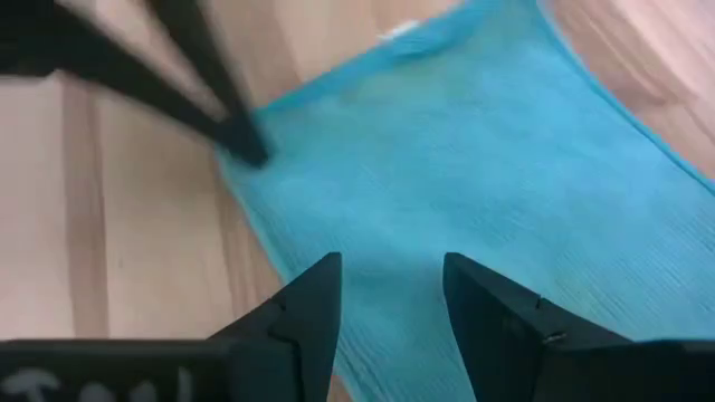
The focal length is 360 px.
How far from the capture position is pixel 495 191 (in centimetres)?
13.9

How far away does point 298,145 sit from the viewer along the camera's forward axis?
14.9cm

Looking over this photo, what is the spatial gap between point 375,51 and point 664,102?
13.3 cm

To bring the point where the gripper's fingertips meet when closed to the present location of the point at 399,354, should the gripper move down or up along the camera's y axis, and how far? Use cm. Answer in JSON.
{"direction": "down", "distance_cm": 3.2}

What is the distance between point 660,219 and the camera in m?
0.135

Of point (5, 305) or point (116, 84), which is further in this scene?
point (5, 305)

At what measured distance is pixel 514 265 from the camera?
0.427ft

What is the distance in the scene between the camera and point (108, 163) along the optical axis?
0.152m

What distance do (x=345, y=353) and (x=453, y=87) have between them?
0.115m

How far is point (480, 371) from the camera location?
0.267ft

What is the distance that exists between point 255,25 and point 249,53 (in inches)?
0.70

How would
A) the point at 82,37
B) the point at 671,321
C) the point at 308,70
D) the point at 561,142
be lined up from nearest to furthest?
1. the point at 82,37
2. the point at 671,321
3. the point at 561,142
4. the point at 308,70

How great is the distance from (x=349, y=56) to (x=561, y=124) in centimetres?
9.9

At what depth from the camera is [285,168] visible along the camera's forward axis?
0.477 ft

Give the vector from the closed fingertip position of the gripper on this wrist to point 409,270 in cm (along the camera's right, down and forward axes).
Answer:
(0.7, 0.6, 2.1)

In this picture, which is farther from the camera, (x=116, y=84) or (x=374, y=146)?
(x=374, y=146)

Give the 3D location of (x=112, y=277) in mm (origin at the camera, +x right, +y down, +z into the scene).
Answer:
(-92, 28, 135)

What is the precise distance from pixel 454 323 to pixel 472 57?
0.120m

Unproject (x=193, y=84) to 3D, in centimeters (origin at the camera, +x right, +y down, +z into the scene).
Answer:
(-7.6, -5.5, 16.6)

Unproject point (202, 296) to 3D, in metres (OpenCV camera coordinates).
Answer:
(-0.057, 0.034, 0.132)

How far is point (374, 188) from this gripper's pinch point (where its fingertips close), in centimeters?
4.1

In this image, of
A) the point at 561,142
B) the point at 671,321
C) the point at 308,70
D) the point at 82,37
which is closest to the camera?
the point at 82,37

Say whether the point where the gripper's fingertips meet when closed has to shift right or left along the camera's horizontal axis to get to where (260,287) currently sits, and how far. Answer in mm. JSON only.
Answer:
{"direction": "left", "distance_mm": 47}

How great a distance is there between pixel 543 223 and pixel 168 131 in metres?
0.159

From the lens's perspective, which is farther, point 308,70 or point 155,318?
point 308,70

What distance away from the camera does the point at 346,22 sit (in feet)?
0.590

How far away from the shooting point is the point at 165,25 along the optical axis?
0.100 meters
